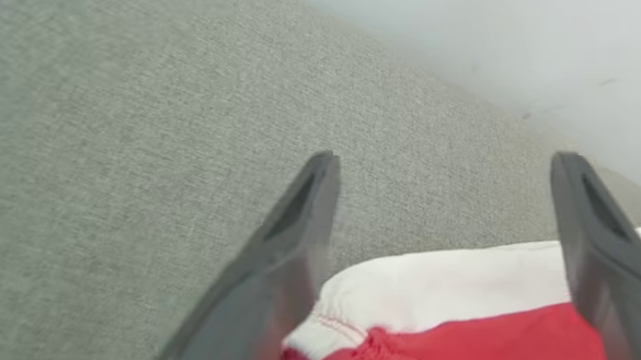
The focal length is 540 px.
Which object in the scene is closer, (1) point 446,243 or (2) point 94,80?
(2) point 94,80

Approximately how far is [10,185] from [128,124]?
0.04 metres

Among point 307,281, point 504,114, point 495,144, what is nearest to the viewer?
point 307,281

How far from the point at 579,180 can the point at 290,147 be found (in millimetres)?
159

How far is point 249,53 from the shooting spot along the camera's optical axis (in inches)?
10.08

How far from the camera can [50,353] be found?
16.2 centimetres

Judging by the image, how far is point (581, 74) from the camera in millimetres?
462

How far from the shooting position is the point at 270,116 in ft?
0.78

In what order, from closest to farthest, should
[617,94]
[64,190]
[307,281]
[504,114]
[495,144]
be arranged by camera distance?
[307,281] < [64,190] < [495,144] < [504,114] < [617,94]

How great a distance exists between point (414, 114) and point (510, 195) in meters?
0.07

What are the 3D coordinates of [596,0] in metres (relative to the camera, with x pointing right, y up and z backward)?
(0.227, 0.149, -0.399)

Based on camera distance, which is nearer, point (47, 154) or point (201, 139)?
point (47, 154)

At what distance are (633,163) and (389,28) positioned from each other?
32.3 centimetres

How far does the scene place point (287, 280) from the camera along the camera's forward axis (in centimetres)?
8.3

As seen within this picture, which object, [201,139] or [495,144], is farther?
[495,144]

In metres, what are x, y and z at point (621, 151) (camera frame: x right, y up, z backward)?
(0.323, 0.028, -0.533)

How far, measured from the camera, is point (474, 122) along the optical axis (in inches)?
12.69

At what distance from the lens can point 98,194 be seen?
189mm

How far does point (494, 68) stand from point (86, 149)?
37.8 cm

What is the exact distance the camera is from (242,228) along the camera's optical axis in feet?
0.67

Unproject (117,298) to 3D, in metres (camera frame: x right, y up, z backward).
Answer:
(-0.058, -0.034, -0.175)

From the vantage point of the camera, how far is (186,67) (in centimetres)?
23.4

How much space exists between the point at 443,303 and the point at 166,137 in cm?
11.8
